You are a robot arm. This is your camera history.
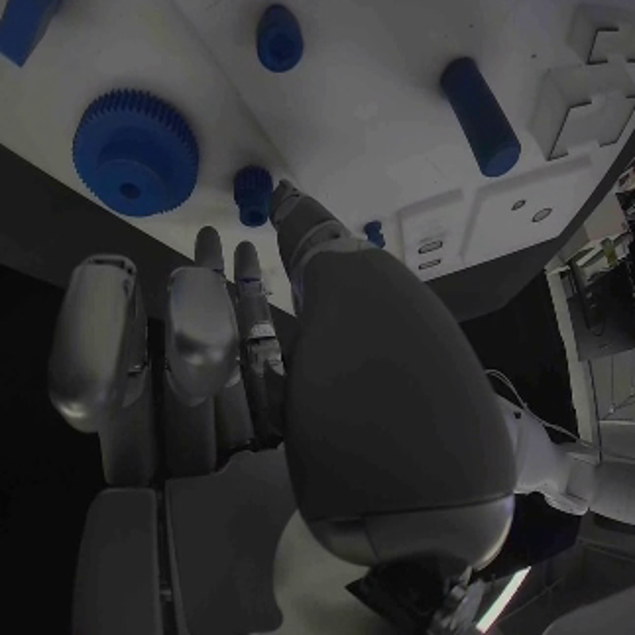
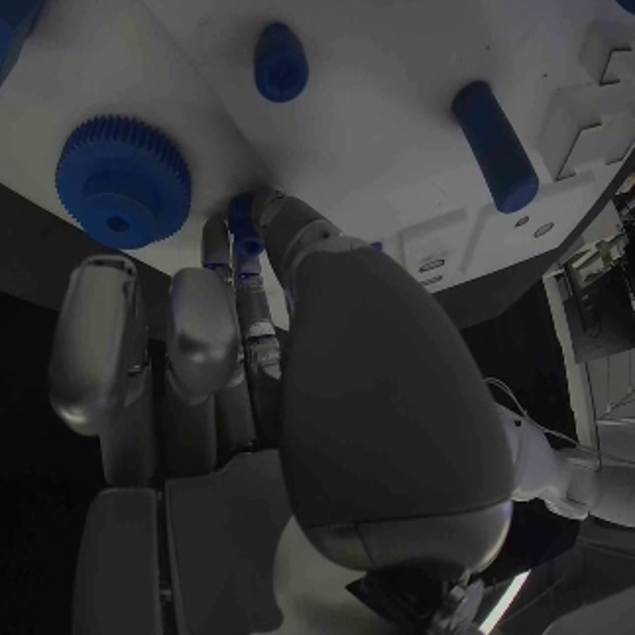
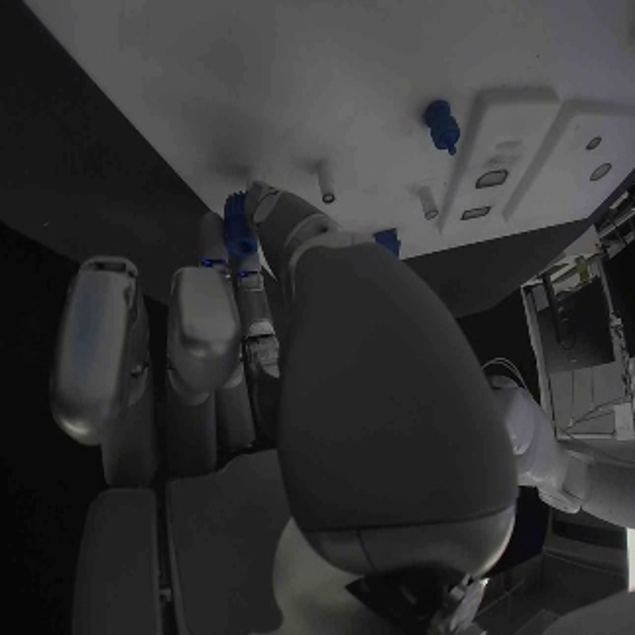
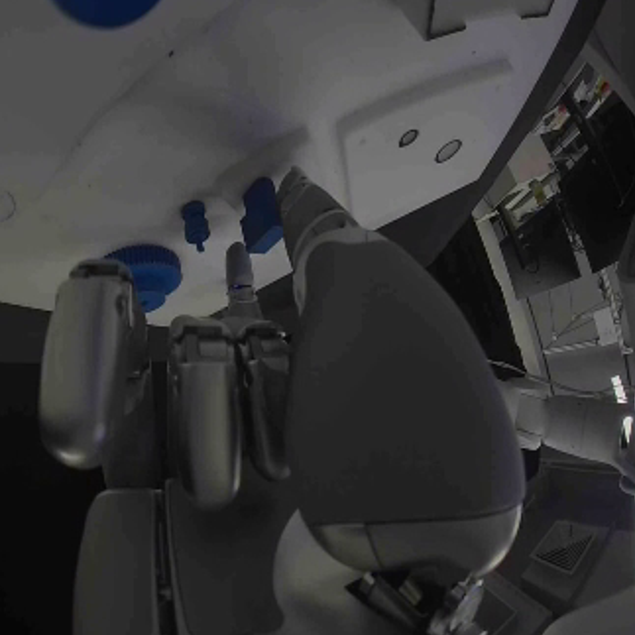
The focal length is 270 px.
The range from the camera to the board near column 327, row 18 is 2.7 inches.
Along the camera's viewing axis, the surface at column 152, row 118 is 2.9 inches out.
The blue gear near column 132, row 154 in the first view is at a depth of 3.2 inches.
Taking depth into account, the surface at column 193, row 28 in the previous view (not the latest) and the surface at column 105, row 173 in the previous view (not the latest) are 3.6 inches apart.
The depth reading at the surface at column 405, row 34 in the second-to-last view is 2.9 inches.
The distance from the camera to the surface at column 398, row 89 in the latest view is 4.3 inches.
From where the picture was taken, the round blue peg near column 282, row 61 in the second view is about 1.9 inches away.
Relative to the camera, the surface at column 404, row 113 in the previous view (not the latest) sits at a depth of 4.3 inches.
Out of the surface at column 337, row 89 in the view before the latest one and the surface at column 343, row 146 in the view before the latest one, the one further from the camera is the surface at column 343, row 146 in the view before the latest one.
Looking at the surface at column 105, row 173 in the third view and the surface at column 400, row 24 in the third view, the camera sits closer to the surface at column 400, row 24 in the third view.
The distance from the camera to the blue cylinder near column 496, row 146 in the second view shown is 2.6 inches.
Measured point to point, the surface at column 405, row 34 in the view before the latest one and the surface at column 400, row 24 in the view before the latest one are 0.2 inches apart.
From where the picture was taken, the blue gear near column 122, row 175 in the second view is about 3.0 inches away.
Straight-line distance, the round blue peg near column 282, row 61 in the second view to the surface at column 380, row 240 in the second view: 5.9 inches.
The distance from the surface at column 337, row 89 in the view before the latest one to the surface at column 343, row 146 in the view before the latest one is 1.2 inches.
